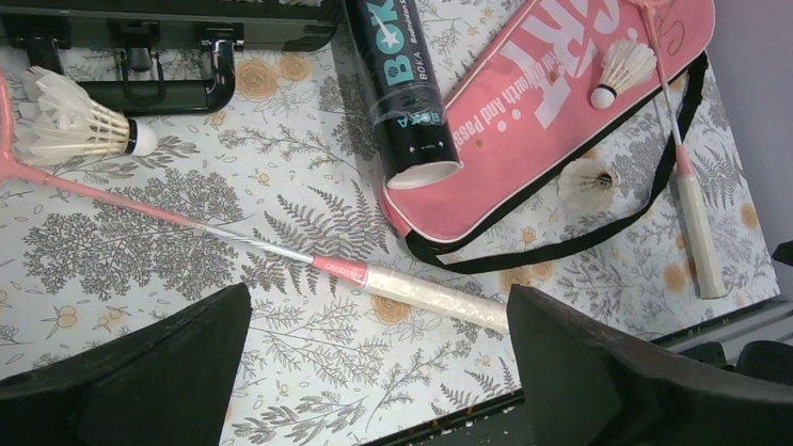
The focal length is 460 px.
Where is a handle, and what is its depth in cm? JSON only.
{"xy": [711, 286], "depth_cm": 59.1}
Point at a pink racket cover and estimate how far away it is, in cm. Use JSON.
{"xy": [523, 115], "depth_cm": 51.3}
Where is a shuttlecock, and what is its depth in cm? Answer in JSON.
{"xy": [630, 58], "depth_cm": 55.1}
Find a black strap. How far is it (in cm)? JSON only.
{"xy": [551, 252], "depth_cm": 51.3}
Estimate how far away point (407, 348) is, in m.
0.42
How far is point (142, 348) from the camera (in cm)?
8.9
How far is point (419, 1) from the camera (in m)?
0.51
